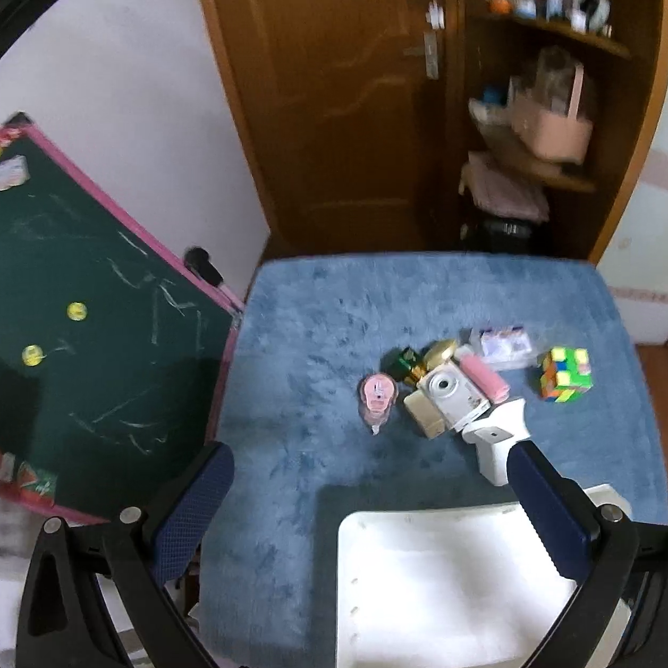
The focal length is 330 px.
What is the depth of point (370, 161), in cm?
120.4
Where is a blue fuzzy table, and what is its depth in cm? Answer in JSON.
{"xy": [313, 325], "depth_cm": 48.8}
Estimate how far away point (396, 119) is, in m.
1.023
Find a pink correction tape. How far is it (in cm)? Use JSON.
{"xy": [377, 397], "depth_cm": 40.5}
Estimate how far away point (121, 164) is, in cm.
52.9
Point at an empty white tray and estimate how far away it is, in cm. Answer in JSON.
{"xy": [366, 606], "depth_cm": 28.5}
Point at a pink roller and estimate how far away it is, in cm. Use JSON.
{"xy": [486, 378], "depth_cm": 36.4}
